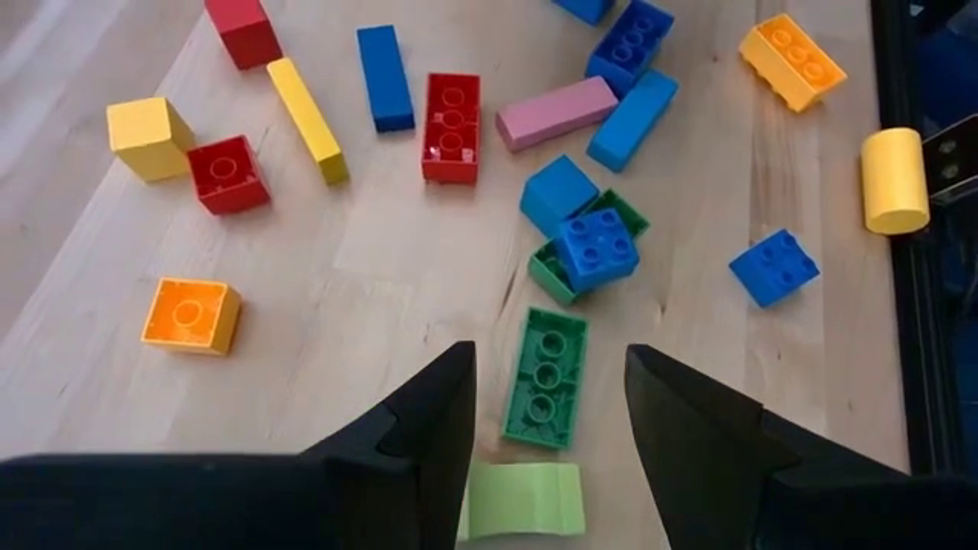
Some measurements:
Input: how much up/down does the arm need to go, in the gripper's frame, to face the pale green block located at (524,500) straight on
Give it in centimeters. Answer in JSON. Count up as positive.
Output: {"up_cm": -12}
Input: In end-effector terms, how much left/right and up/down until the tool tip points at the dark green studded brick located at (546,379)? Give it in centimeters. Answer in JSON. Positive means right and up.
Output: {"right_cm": 2, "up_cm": -7}
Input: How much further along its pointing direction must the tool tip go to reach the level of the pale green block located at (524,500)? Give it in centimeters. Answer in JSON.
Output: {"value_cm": 8}
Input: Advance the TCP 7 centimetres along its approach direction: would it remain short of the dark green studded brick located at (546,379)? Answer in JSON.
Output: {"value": true}
